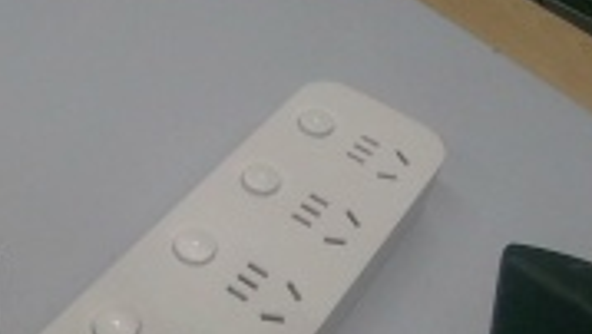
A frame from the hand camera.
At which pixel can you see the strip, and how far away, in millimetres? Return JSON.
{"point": [243, 299], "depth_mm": 236}

